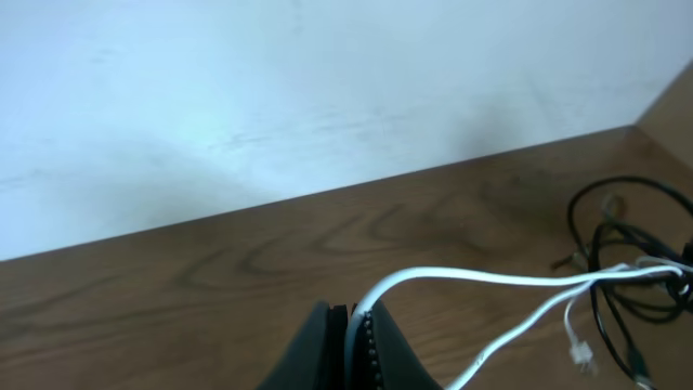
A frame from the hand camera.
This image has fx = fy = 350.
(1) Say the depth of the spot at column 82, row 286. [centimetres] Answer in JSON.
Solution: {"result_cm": 47.0}
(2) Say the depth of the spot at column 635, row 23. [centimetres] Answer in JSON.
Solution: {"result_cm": 60.5}
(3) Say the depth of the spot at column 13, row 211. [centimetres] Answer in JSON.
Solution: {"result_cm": 42.9}
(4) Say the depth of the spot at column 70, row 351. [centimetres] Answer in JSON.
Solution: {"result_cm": 42.0}
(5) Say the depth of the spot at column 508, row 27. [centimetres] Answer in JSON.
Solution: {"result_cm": 50.5}
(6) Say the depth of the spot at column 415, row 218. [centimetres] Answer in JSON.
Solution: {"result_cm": 61.6}
